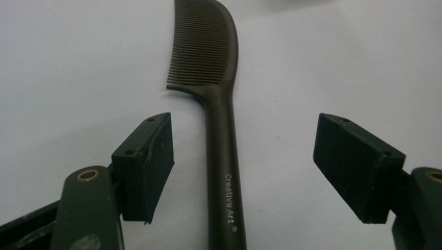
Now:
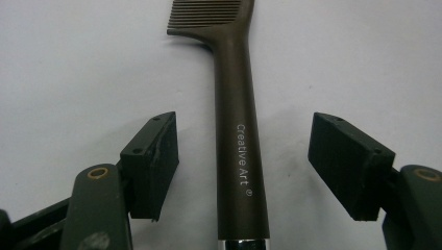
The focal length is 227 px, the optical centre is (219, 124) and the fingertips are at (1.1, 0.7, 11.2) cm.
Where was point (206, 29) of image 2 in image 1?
[199, 87]
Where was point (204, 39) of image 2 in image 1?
[198, 95]
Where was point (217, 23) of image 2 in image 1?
[208, 82]
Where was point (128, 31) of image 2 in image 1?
[132, 82]
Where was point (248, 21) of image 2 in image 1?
[232, 83]
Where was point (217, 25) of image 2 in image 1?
[208, 84]
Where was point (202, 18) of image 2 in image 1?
[196, 76]
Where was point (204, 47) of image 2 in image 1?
[197, 101]
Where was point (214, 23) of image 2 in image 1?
[205, 82]
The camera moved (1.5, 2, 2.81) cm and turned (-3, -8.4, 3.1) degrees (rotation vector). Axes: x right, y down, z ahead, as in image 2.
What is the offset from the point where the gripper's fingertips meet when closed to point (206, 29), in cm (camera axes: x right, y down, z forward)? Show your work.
Same point in image 1: (199, 87)
Lens distortion: small
Without the rotation = (199, 87) rotated by (3, 8.4, -3.1) degrees = (230, 75)
Parallax in y = 75 - 29 = 46 px
Pixels from centre = 75 - 124 = -49 px
Depth = (focal length * move down - pixels from centre * move ahead) / parallax = (227 * 2 - (-49) * 2.81) / 46 = (454 - (-137.69)) / 46 = 591.69 / 46 = 12.9 cm
Right of the camera = (x - centre x) * depth / focal length = (206 - 219) * 12.9 / 227 = -0.7 cm
Down from the camera = (y - centre y) * depth / focal length = (29 - 124) * 12.9 / 227 = -5.4 cm
From the fingertips = (right, down, depth) - fingertips = (-0.7, -5.4, 12.9) - (1.1, 0.7, 11.2) = (-1.8, -6.1, 1.7) cm
Would closing now pinch that exact spot? no
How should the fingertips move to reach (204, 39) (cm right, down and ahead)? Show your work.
Same point in image 1: (198, 95)
Lens distortion: small
Without the rotation = (198, 95) rotated by (3, 8.4, -3.1) degrees = (229, 83)
Parallax in y = 83 - 39 = 44 px
Pixels from centre = 83 - 124 = -41 px
Depth = (focal length * move down - pixels from centre * move ahead) / parallax = (227 * 2 - (-41) * 2.81) / 44 = (454 - (-115.21)) / 44 = 569.21 / 44 = 12.9 cm
Right of the camera = (x - centre x) * depth / focal length = (204 - 219) * 12.9 / 227 = -0.9 cm
Down from the camera = (y - centre y) * depth / focal length = (39 - 124) * 12.9 / 227 = -4.8 cm
From the fingertips = (right, down, depth) - fingertips = (-0.9, -4.8, 12.9) - (1.1, 0.7, 11.2) = (-2.0, -5.5, 1.7) cm
Would closing now pinch that exact spot? no
